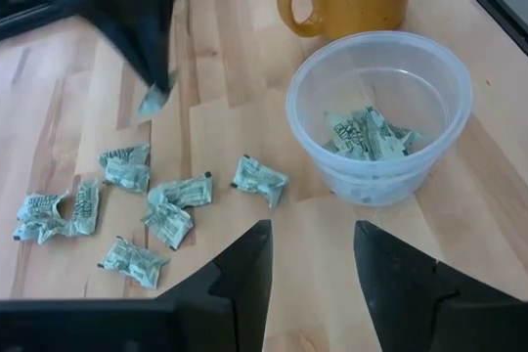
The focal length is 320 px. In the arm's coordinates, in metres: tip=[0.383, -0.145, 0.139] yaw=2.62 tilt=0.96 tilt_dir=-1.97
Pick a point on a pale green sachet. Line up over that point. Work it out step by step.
Pale green sachet: at (129, 259)
Where the gripper would land: (333, 311)
Error right in the picture ≈ -0.160 m
Error up in the picture ≈ 0.044 m
Picture right, in the arm's axes = (cos(yaw), sin(yaw)) = (cos(2.62), sin(2.62)) = (-0.867, 0.498)
Picture up, in the arm's axes = (-sin(yaw), cos(yaw)) = (-0.498, -0.867)
Move = error right × picture right + error up × picture up = -0.160 × (-0.867, 0.498) + 0.044 × (-0.498, -0.867) = (0.117, -0.118) m
New position = tip + move = (0.383, -0.145) + (0.117, -0.118) = (0.500, -0.263) m
Distance to move = √(0.117² + (-0.118)²) = 0.166 m
Lined up already (within 0.02 m)? 0.166 ≥ 0.02, so no
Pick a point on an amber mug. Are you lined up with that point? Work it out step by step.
Amber mug: at (339, 18)
Where the gripper would land: (333, 311)
Error right in the picture ≈ 0.032 m
Error up in the picture ≈ 0.256 m
Picture right, in the arm's axes = (cos(yaw), sin(yaw)) = (cos(2.62), sin(2.62)) = (-0.867, 0.498)
Picture up, in the arm's axes = (-sin(yaw), cos(yaw)) = (-0.498, -0.867)
Move = error right × picture right + error up × picture up = 0.032 × (-0.867, 0.498) + 0.256 × (-0.498, -0.867) = (-0.155, -0.206) m
New position = tip + move = (0.383, -0.145) + (-0.155, -0.206) = (0.228, -0.351) m
Distance to move = √((-0.155)² + (-0.206)²) = 0.258 m
Lined up (within 0.02 m)? 0.258 ≥ 0.02, so no
